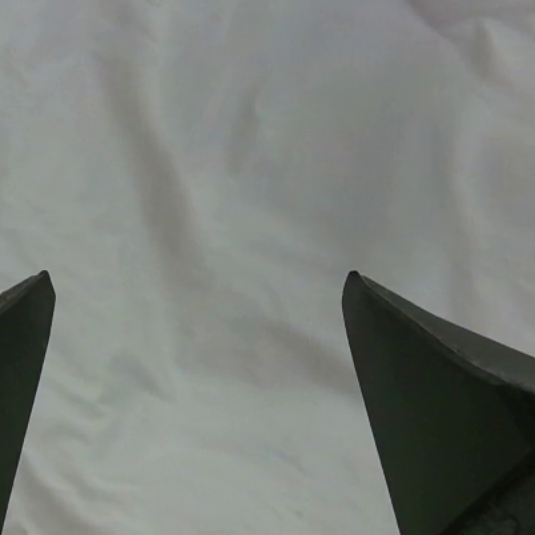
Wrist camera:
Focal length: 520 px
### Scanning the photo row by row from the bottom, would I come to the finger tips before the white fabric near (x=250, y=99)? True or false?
True.

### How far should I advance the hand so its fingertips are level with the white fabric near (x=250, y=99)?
13.9 cm.

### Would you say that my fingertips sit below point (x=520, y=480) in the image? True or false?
False.

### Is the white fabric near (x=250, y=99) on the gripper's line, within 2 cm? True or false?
False.

